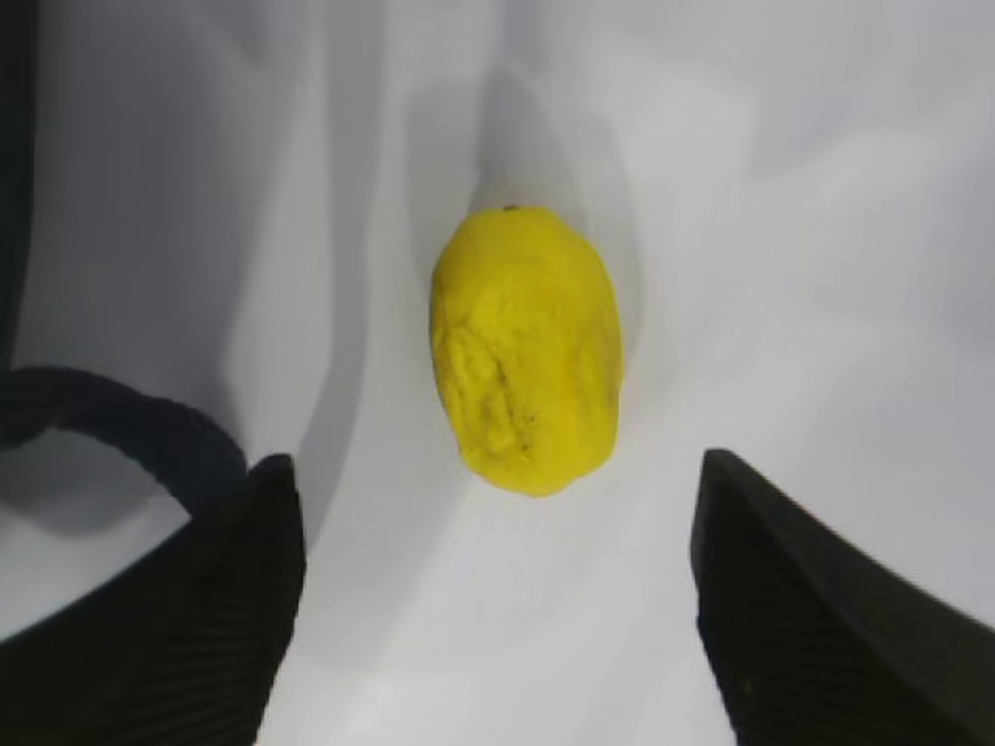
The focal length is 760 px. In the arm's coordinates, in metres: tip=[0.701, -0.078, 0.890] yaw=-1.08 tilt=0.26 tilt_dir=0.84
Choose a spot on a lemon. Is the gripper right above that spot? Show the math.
Lemon: at (527, 350)
Going straight down, the gripper lands at: (511, 406)
Gap right in the picture ≈ 0.004 m
Gap up in the picture ≈ 0.014 m
Picture right, in the arm's axes = (cos(yaw), sin(yaw)) = (cos(-1.08), sin(-1.08)) = (0.471, -0.882)
Picture up, in the arm's axes = (-sin(yaw), cos(yaw)) = (0.882, 0.471)
Move = gap right × picture right + gap up × picture up = 0.004 × (0.471, -0.882) + 0.014 × (0.882, 0.471) = (0.014, 0.003) m
Target = tip + move = (0.701, -0.078) + (0.014, 0.003) = (0.715, -0.075) m
Distance to move = √(0.014² + 0.003²) = 0.014 m
Lined up (within 0.02 m)? 0.014 < 0.02, so yes
